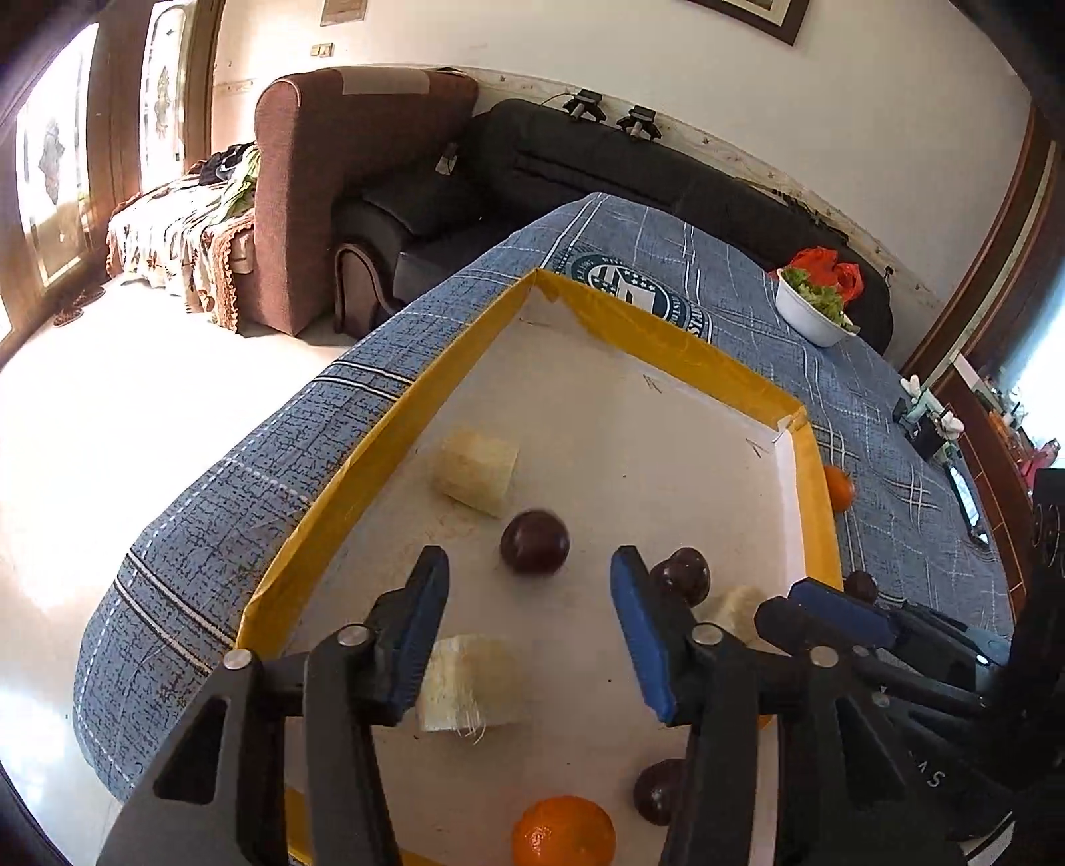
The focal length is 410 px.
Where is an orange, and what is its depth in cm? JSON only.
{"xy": [841, 488], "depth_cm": 24.0}
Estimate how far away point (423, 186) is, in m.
1.097
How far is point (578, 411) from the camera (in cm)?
24.1
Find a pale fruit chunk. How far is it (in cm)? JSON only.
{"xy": [474, 467], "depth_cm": 16.5}
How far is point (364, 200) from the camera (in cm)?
99.5
